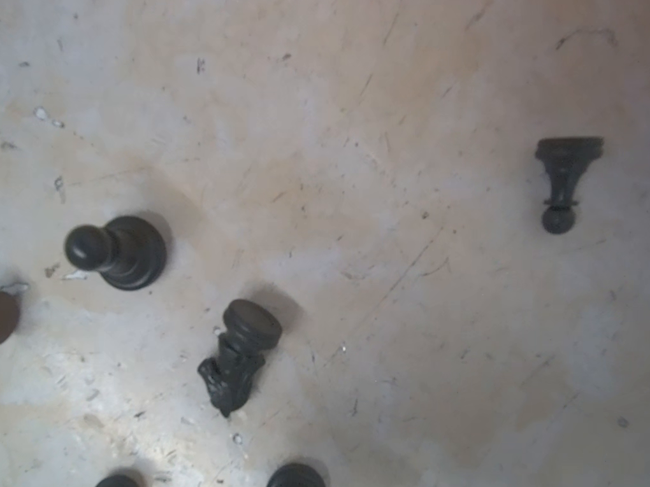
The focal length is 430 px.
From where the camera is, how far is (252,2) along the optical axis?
5.26 inches

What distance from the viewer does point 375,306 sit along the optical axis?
13.0 cm

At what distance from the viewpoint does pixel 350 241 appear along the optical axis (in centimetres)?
13.1

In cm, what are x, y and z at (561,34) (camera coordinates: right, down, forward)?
(6.7, -5.5, 13.4)

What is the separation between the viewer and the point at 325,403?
12.9cm

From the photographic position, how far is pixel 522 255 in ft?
0.431

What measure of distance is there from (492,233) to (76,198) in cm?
12.8

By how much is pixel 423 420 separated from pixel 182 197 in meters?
0.097

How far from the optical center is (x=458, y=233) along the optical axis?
5.18 inches

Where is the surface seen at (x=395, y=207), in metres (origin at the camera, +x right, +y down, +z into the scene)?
(0.020, -0.009, 0.132)

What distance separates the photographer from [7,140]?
131mm

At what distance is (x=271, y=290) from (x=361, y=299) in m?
0.027

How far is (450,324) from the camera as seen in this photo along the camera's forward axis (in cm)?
13.0

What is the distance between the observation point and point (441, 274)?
0.429 ft

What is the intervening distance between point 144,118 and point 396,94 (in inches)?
3.03

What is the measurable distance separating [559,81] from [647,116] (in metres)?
0.026

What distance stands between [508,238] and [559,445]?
0.195ft

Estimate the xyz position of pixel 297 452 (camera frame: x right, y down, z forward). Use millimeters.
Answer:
(-9, 61, 128)
